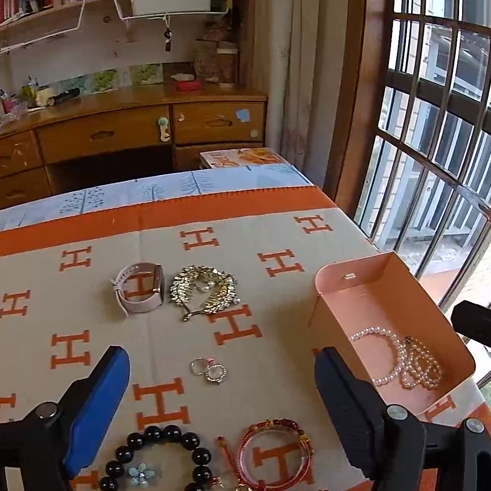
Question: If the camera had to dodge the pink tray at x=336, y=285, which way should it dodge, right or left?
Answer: left

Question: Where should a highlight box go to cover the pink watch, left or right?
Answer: left

